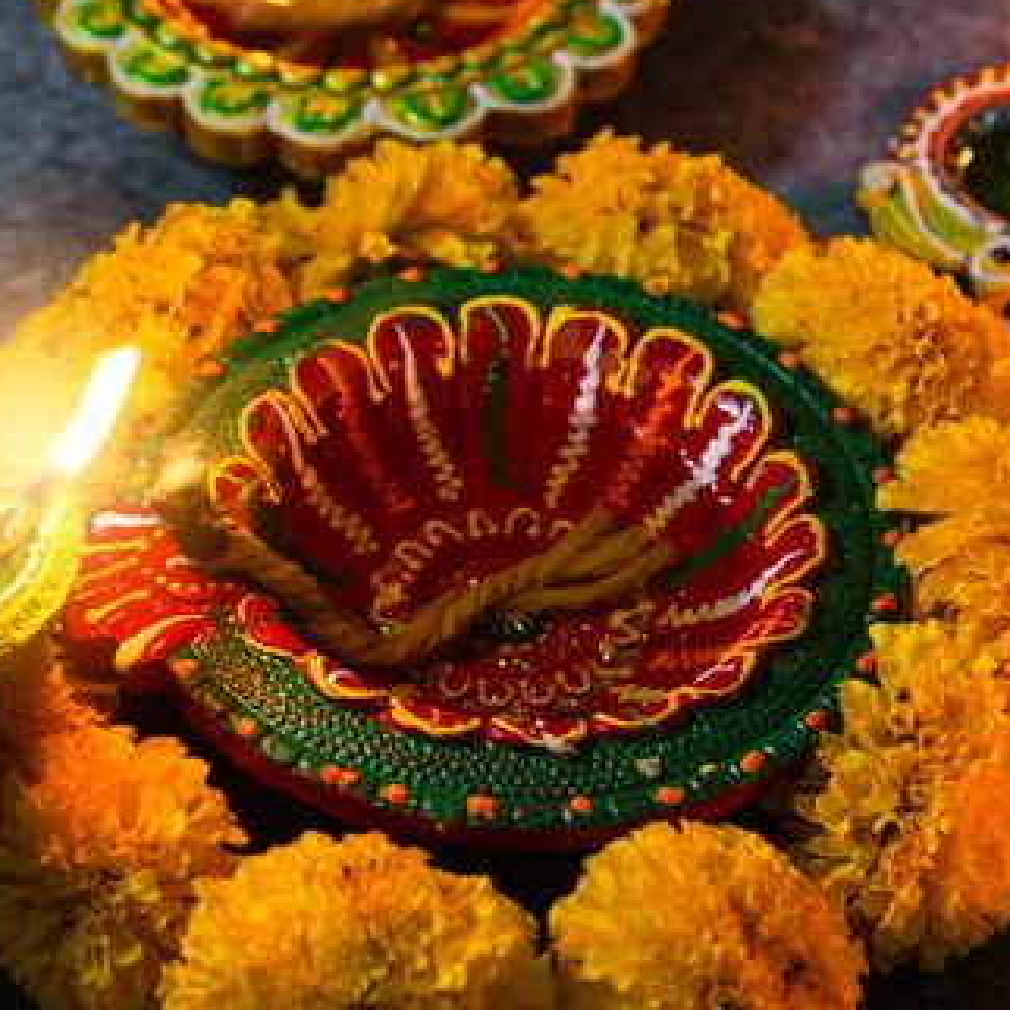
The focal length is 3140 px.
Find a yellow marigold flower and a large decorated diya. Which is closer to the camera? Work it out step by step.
Yellow marigold flower: pixel (923, 801), depth ≈ 44.9 cm
Large decorated diya: pixel (481, 497), depth ≈ 51.4 cm
Comparison: 44.9 < 51.4
Closer: yellow marigold flower
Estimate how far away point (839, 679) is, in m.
0.465
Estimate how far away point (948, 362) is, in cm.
50.0
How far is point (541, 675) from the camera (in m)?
0.488
